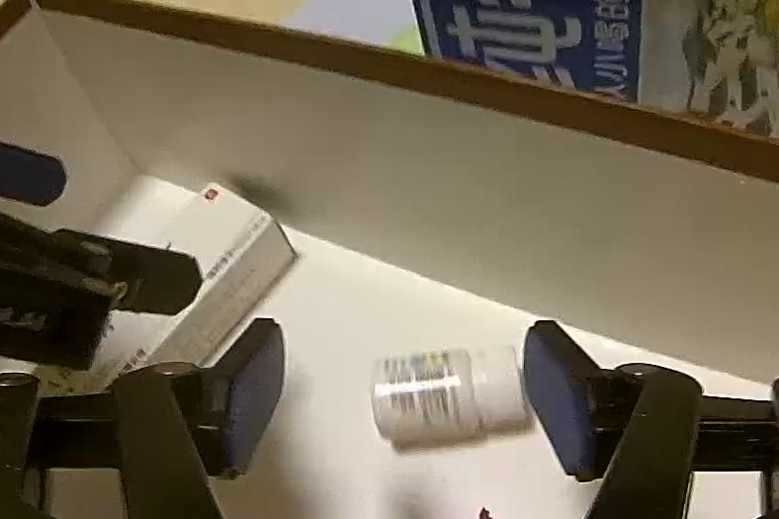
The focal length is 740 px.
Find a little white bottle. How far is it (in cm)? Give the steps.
Pixel: (435, 396)
Opposite edges: (445, 349), (453, 442)
Size in the image = √((453 - 445)² + (442 - 349)²) = 93 px
Actual size ≈ 3.0 cm
Depth = focal length · actual size / size in the image = 740 · 3.0 / 93 = 23.9 cm
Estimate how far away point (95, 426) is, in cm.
8.5
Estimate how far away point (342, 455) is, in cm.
23.8
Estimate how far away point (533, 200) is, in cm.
20.5
